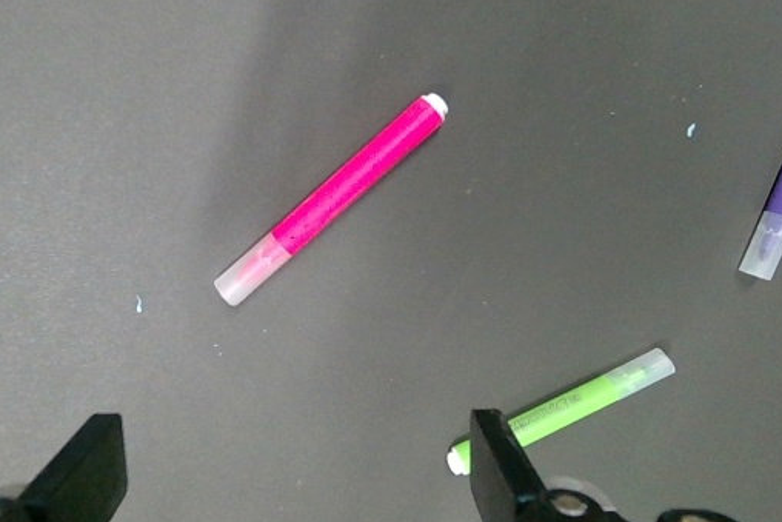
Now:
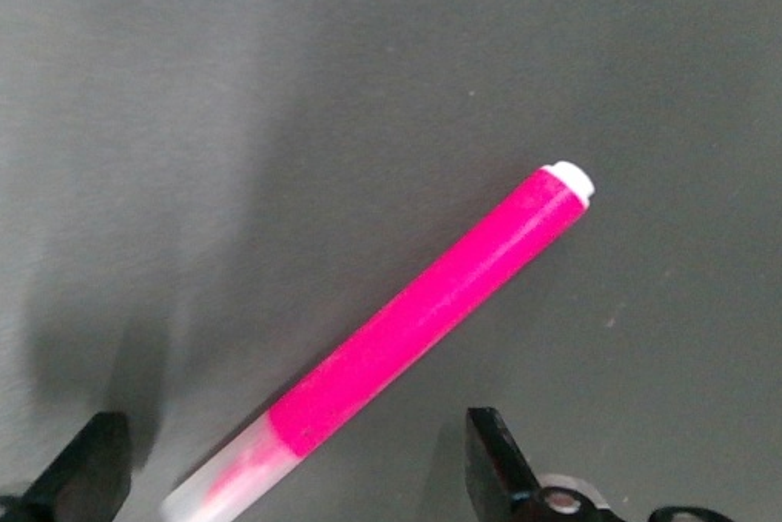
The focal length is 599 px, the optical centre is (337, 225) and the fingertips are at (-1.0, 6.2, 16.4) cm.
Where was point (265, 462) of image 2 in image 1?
[271, 256]
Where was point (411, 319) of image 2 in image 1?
[343, 183]
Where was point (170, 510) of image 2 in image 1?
[218, 284]
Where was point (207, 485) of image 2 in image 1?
[238, 271]
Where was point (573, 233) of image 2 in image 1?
[440, 138]
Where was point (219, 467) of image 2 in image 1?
[244, 261]
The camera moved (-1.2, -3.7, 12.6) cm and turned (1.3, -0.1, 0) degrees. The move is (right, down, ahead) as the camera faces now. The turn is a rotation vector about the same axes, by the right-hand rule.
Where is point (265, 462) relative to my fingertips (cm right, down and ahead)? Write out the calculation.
Match in image 1: (271, 256)
Lens distortion: small
Without the rotation = (271, 256) rotated by (-1.3, 0.1, 0) degrees = (272, 270)
Parallax in y = 270 - 462 = -192 px
Pixels from centre = 270 - 225 = 45 px
Depth = (focal length * move down - pixels from centre * move ahead) / parallax = (599 * (-3.7) - 45 * 12.6) / (-192) = (-2216.3 - 567) / (-192) = -2783.3 / (-192) = 14.5 cm
Right of the camera = (x - centre x) * depth / focal length = (265 - 337) * 14.5 / 599 = -1.7 cm
Down from the camera = (y - centre y) * depth / focal length = (462 - 225) * 14.5 / 599 = 5.7 cm
From the fingertips = (right, down, depth) - fingertips = (-1.7, 5.7, 14.5) - (-1.0, 6.2, 16.4) = (-0.7, -0.5, -1.9) cm
Would the fingertips close on that exact spot? yes
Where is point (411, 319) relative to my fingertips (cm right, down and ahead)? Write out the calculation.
Match in image 1: (343, 183)
Lens distortion: small
Without the rotation = (343, 183) rotated by (-1.3, 0.1, 0) degrees = (344, 197)
Parallax in y = 197 - 319 = -122 px
Pixels from centre = 197 - 225 = -28 px
Depth = (focal length * move down - pixels from centre * move ahead) / parallax = (599 * (-3.7) - (-28) * 12.6) / (-122) = (-2216.3 - (-352.8)) / (-122) = -1863.5 / (-122) = 15.3 cm
Right of the camera = (x - centre x) * depth / focal length = (411 - 337) * 15.3 / 599 = 1.9 cm
Down from the camera = (y - centre y) * depth / focal length = (319 - 225) * 15.3 / 599 = 2.4 cm
From the fingertips = (right, down, depth) - fingertips = (1.9, 2.4, 15.3) - (-1.0, 6.2, 16.4) = (2.9, -3.8, -1.1) cm
Would the fingertips close on that exact spot? no
